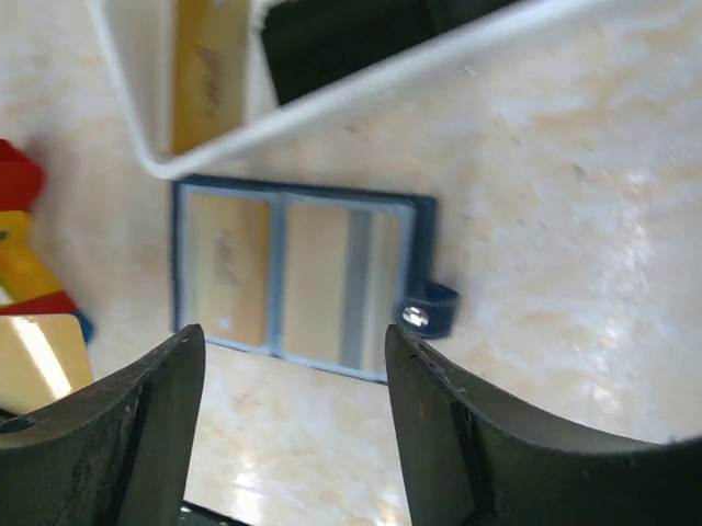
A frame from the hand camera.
How far back is the spot at (635, 267) relative to the spot at (95, 482), as seen by the camera (inches)? Answer: around 6.1 in
Estimate the camera's range to the spot at (168, 329). In inches, please. Answer: around 12.1 in
depth check: the spot at (627, 290) vs the spot at (57, 80), which is farther Answer: the spot at (57, 80)
At what distance from the camera does the spot at (104, 475) appear (inches)? Answer: around 2.7 in
